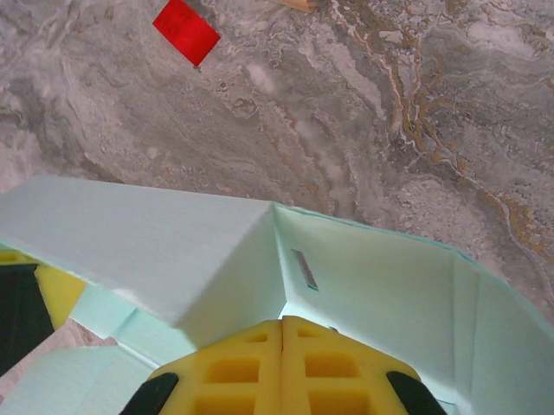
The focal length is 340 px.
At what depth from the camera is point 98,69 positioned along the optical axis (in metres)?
0.337

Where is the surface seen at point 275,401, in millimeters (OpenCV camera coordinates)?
(0, 32, 56)

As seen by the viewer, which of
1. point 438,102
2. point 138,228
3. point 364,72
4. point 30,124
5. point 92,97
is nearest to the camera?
point 138,228

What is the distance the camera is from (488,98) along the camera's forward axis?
0.651 ft

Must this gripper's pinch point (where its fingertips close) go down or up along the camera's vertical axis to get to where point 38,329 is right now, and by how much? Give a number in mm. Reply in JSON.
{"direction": "down", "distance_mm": 23}

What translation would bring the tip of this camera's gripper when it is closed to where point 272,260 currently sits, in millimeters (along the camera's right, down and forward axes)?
(-3, -20, 8)

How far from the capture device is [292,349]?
72mm

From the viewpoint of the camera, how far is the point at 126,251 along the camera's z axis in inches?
3.56

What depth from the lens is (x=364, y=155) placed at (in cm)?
22.3

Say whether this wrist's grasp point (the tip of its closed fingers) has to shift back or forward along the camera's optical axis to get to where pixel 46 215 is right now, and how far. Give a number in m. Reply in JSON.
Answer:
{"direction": "forward", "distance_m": 0.028}

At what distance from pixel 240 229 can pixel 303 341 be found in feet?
0.103

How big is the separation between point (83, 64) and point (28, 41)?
0.107 meters

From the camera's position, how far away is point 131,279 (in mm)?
80

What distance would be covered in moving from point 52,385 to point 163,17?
27.8 centimetres

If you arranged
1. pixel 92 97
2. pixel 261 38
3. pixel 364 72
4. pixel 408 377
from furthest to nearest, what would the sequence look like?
pixel 92 97 → pixel 261 38 → pixel 364 72 → pixel 408 377

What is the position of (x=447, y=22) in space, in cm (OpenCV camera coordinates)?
(10.7, -11.8, 21.3)

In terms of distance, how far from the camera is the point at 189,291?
7.3cm

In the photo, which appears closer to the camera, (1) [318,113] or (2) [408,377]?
(2) [408,377]

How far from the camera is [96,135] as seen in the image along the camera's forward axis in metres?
0.325

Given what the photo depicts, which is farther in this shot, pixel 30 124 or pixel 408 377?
pixel 30 124

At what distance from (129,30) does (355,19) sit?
0.726ft

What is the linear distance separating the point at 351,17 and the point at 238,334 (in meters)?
0.236

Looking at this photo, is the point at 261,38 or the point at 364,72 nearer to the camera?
the point at 364,72

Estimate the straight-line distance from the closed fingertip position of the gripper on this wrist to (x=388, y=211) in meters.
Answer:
0.142

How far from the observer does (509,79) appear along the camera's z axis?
0.195 m

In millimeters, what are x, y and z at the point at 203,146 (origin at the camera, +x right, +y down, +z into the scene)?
(-60, -50, 274)

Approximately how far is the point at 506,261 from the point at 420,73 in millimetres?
125
